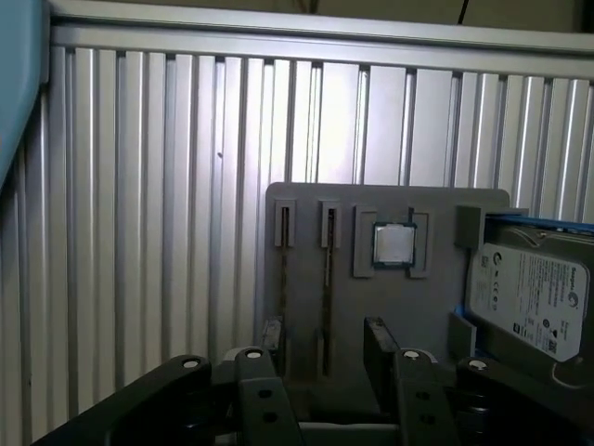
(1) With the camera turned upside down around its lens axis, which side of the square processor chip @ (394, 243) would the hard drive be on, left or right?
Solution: left
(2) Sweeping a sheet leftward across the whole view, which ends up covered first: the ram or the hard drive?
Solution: the hard drive
